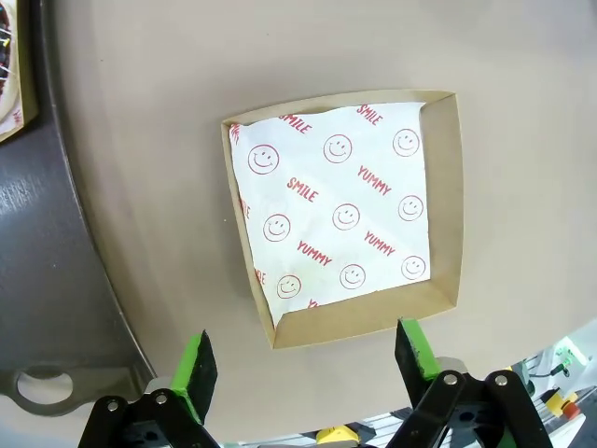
In camera coordinates, the point at (471, 169) has a depth of 21 centimetres.
In camera coordinates, the point at (277, 308) has a depth of 23 centimetres.
In camera coordinates, the point at (516, 186) has a depth of 22 centimetres.
In camera coordinates, the point at (101, 312) has a depth of 22 centimetres.
In camera coordinates, the point at (162, 211) has a depth of 20 centimetres.
In camera coordinates, the point at (83, 279) has a depth of 21 centimetres.
The estimated depth of the point at (33, 287) from the camera is 20 centimetres.
The distance of the point at (277, 308) from the point at (516, 186) is about 20 centimetres.
